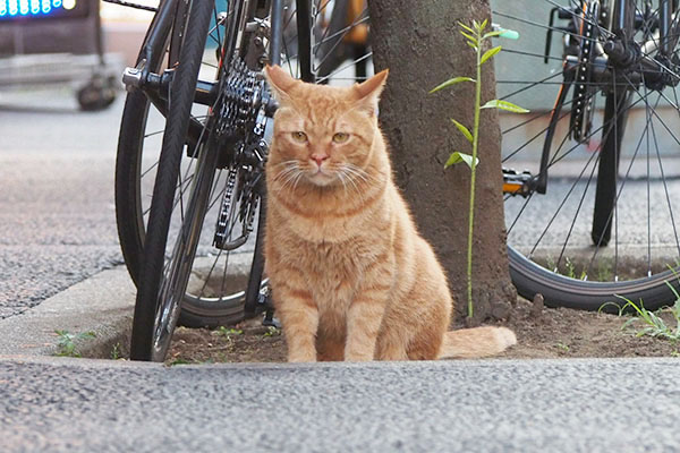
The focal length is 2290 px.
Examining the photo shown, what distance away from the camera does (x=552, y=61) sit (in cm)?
1141

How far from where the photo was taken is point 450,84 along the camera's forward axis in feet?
22.1

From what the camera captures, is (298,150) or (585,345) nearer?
(298,150)

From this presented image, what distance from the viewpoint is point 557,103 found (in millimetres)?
8336

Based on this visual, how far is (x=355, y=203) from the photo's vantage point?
5.68 metres

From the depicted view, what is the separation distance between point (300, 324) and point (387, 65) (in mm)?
1434

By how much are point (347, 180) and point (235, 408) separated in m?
1.20

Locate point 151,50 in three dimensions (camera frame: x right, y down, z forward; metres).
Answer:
(-0.49, -0.46, 6.01)

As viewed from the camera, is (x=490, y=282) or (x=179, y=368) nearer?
(x=179, y=368)

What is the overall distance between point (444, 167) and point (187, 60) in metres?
1.64

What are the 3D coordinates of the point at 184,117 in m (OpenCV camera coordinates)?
(-0.36, -0.25, 5.28)

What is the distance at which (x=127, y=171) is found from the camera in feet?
22.1

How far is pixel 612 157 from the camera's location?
27.7ft

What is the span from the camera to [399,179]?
7.05m

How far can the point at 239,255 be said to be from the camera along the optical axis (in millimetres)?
9062

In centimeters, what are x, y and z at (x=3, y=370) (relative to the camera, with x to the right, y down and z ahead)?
(-75, 32, 514)

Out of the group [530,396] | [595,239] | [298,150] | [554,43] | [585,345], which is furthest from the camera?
[554,43]

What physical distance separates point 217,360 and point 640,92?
2.58 metres

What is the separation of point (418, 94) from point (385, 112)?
0.18 meters

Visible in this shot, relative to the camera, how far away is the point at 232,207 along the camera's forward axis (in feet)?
20.9

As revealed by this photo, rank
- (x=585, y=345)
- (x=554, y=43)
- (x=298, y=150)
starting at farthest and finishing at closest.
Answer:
(x=554, y=43), (x=585, y=345), (x=298, y=150)

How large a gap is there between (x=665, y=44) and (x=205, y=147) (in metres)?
2.10

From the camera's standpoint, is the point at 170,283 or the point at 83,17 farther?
the point at 83,17
